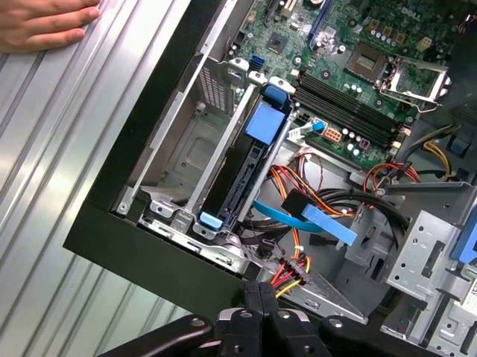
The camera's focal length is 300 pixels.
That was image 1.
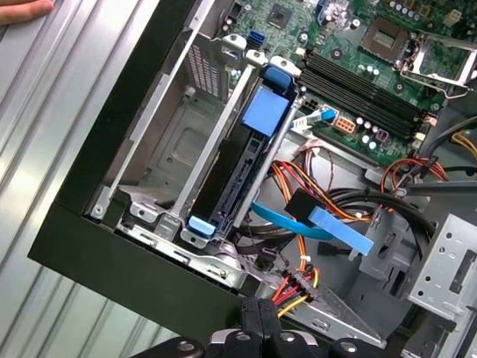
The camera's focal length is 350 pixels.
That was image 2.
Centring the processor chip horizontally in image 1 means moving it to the left.
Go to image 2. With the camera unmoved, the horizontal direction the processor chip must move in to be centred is left.
